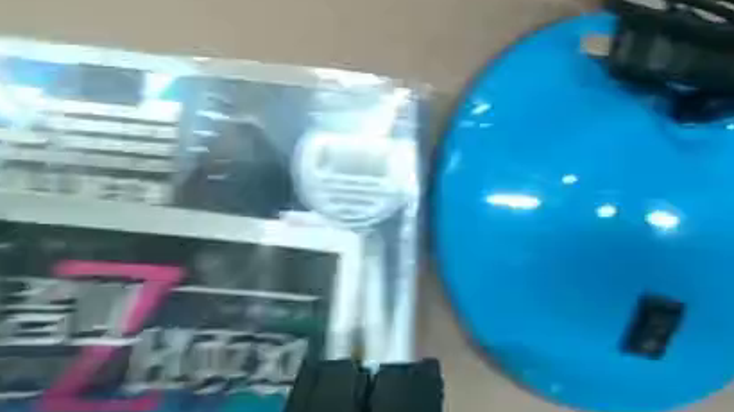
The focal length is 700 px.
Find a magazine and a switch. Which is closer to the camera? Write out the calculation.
Magazine: at (70, 283), depth ~ 18.1 cm
Switch: at (654, 325), depth ~ 20.8 cm
Compare the depths: 18.1 < 20.8
Closer to the camera: magazine
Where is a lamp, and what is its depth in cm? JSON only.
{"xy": [605, 230], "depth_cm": 23.5}
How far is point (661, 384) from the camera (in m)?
0.24
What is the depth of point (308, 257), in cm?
21.1
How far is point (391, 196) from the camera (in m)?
0.22
